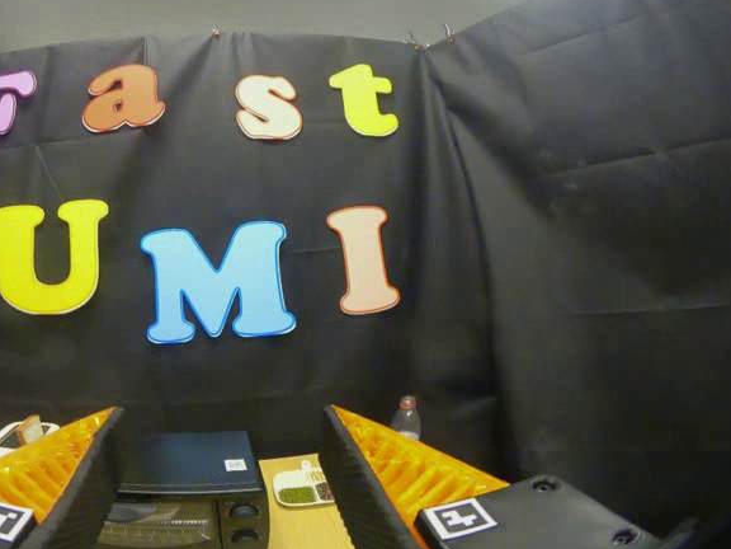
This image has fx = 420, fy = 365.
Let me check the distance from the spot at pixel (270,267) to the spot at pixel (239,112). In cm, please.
55.0 cm

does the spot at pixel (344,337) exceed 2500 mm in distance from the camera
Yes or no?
No

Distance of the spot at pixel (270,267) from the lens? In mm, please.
1043 mm

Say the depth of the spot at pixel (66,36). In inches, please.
85.4 in

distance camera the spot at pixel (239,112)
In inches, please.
43.7 in

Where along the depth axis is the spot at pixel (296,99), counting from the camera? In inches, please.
47.0 in

